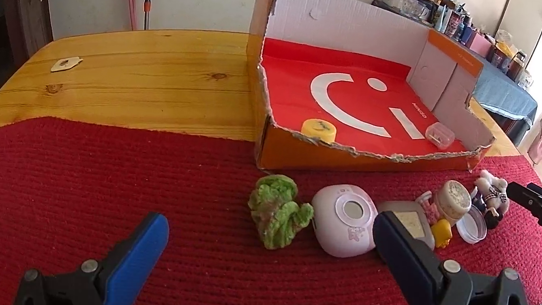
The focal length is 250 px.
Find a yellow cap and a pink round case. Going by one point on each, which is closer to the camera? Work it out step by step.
Yellow cap: at (318, 129), depth ≈ 20.1 cm
Pink round case: at (345, 219), depth ≈ 14.1 cm
Depths: 14.1 < 20.1
Answer: pink round case
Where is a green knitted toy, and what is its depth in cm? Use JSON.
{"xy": [278, 216], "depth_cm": 13.2}
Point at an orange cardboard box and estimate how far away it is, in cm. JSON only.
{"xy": [355, 159], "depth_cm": 16.6}
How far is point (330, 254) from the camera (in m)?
0.140
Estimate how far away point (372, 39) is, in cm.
32.8
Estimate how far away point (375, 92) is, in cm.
32.3
